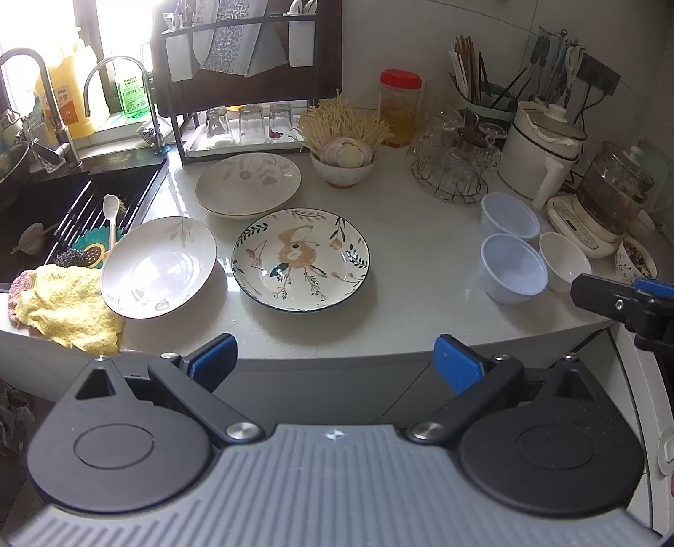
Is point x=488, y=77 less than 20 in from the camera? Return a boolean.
false
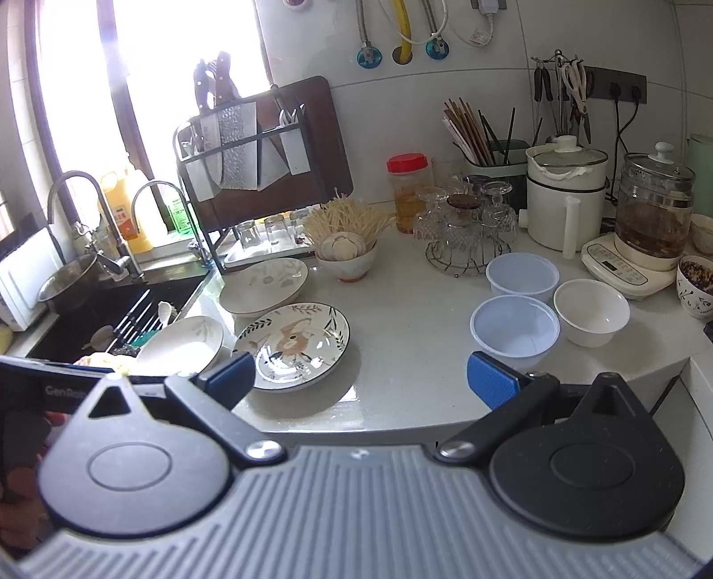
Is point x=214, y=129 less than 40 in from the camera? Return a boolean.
true
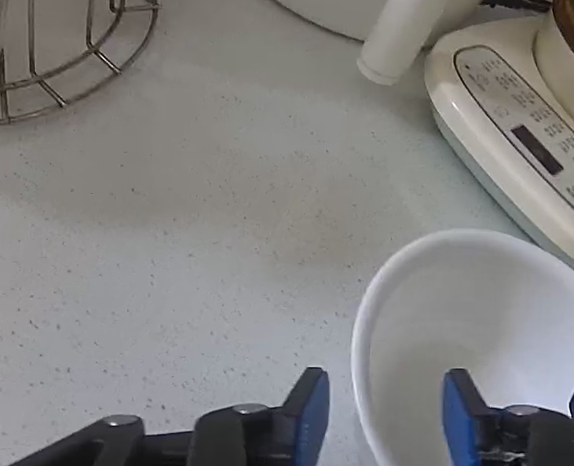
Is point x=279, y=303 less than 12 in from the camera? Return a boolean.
true
